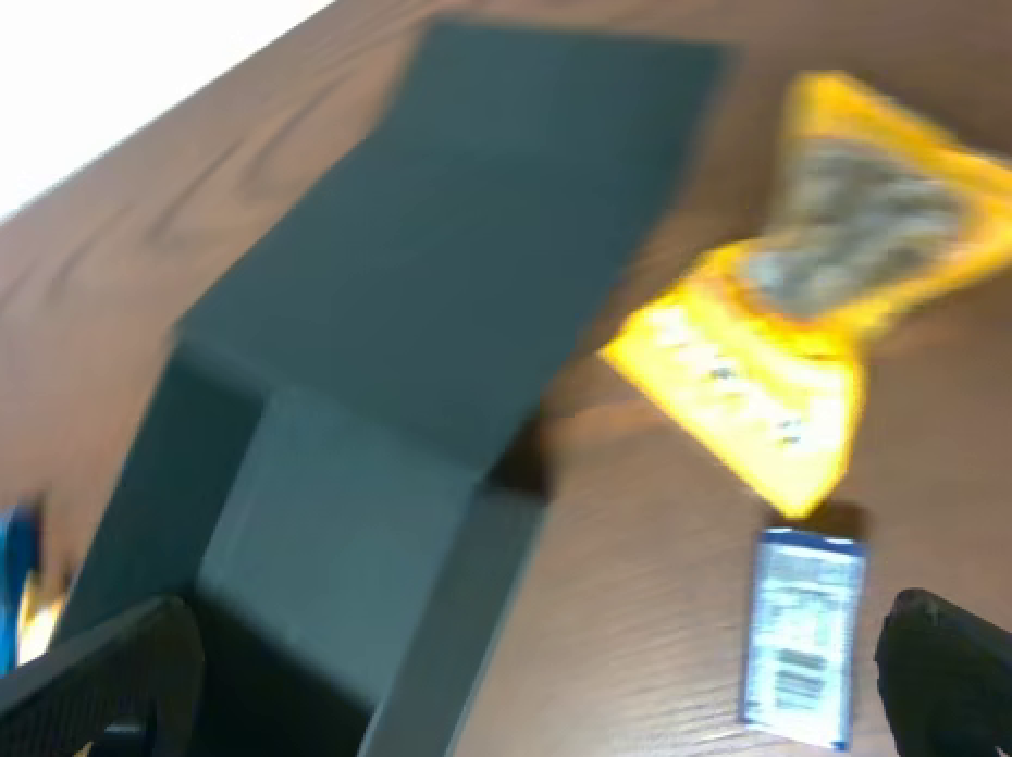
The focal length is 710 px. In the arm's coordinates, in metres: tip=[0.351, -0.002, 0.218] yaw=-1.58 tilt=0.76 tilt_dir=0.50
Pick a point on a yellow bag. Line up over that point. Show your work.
Yellow bag: at (749, 370)
Going straight down, the gripper lands at: (754, 580)
Gap right in the image: about 0.004 m
Gap up in the image: about 0.081 m
Image right, in the arm's axes = (cos(yaw), sin(yaw)) = (cos(-1.58), sin(-1.58)) = (-0.009, -1.000)
Image up, in the arm's axes = (-sin(yaw), cos(yaw)) = (1.000, -0.009)
Move = gap right * image right + gap up * image up = 0.004 * (-0.009, -1.000) + 0.081 * (1.000, -0.009) = (0.081, -0.005) m
New position = tip + move = (0.351, -0.002) + (0.081, -0.005) = (0.432, -0.007) m
Length of the move = sqrt(0.081^2 + (-0.005)^2) = 0.081 m
Lined up already (within 0.02 m)? 0.081 >= 0.02, so no
